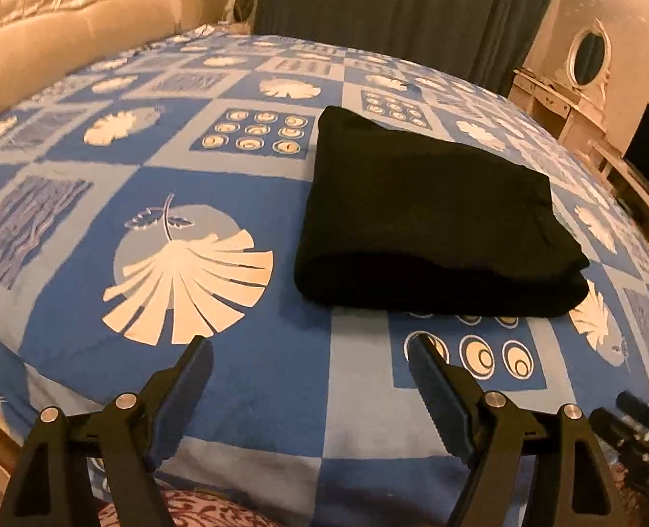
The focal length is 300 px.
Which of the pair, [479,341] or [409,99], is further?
[409,99]

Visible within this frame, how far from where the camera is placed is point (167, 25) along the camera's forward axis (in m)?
0.959

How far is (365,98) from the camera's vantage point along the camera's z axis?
0.587 metres

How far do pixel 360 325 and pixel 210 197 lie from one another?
182mm

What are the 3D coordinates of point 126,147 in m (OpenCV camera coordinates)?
(-0.265, -0.157, 0.319)

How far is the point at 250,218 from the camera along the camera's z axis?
0.845 feet

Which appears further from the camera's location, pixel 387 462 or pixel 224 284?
pixel 224 284

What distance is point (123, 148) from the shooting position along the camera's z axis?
31.4cm

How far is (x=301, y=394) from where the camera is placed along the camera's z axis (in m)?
0.164

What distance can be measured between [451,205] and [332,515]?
236 mm

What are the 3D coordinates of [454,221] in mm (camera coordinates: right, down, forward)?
(102, -32, 219)

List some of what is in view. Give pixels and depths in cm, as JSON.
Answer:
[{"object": "bed", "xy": [64, 275], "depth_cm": 17.7}, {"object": "black pants", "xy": [431, 221], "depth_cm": 21.0}]

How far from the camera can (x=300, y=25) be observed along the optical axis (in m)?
2.206

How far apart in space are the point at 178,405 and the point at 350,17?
3.143 meters

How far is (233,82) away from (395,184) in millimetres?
516

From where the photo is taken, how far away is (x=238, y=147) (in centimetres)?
34.3

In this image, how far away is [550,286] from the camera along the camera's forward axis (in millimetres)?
212

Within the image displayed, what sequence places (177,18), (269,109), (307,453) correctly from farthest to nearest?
(177,18), (269,109), (307,453)
